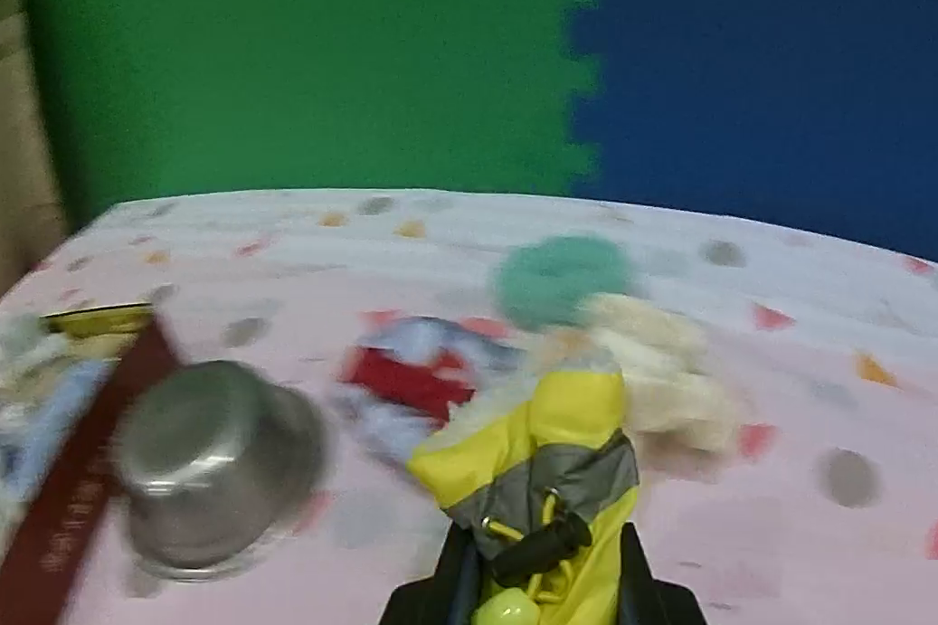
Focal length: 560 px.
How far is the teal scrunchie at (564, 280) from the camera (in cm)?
34.2
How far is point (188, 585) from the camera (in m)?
0.205
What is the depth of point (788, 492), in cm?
23.3
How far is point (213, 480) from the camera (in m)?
0.208
